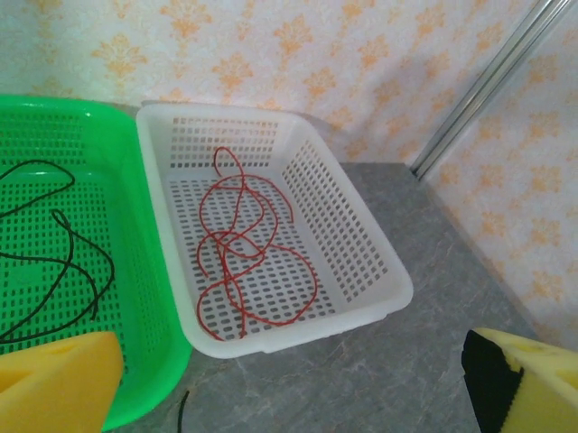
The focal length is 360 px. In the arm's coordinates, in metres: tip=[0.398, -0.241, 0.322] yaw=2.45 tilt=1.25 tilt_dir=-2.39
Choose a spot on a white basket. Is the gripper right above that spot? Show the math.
White basket: at (364, 280)
Where the gripper would land: below the picture
Error right in the picture ≈ 0.194 m
Error up in the picture ≈ 0.222 m
Picture right, in the arm's axes = (cos(yaw), sin(yaw)) = (cos(2.45), sin(2.45)) = (-0.770, 0.638)
Picture up, in the arm's axes = (-sin(yaw), cos(yaw)) = (-0.638, -0.770)
Move = error right * picture right + error up * picture up = 0.194 * (-0.770, 0.638) + 0.222 * (-0.638, -0.770) = (-0.291, -0.047) m
Goal = tip + move = (0.398, -0.241) + (-0.291, -0.047) = (0.107, -0.288) m
Length of the move = sqrt((-0.291)^2 + (-0.047)^2) = 0.295 m
Lined up (within 0.02 m)? 0.295 >= 0.02, so no
